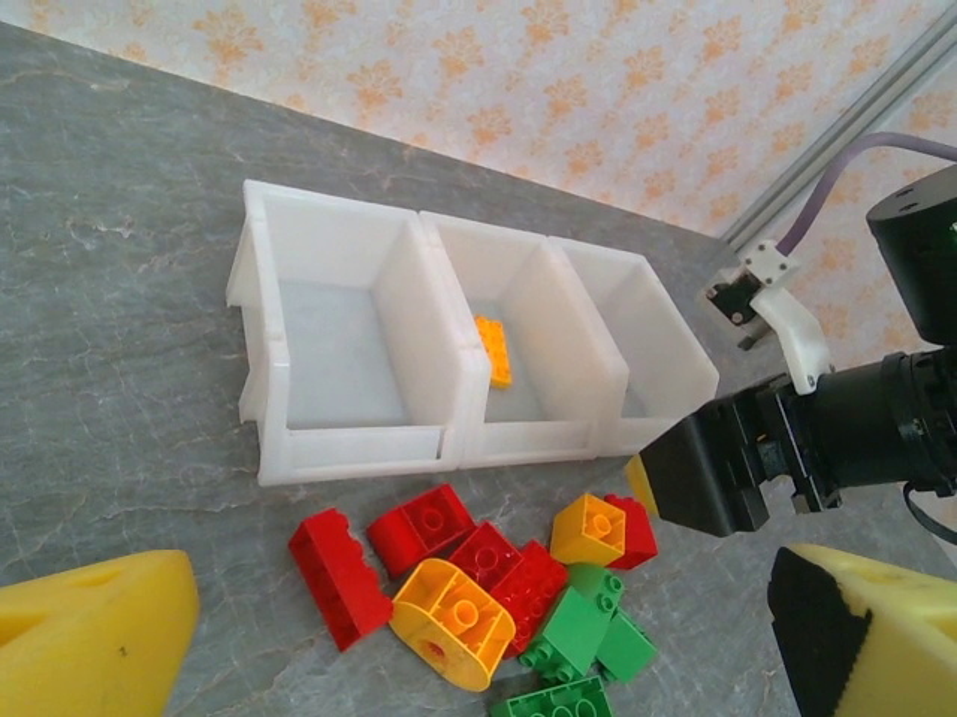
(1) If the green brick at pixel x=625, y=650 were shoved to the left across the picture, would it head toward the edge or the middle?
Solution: the middle
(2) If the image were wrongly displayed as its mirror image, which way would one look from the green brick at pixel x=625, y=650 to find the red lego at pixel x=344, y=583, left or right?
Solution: right
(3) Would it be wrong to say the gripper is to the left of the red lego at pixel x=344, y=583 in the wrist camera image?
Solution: yes
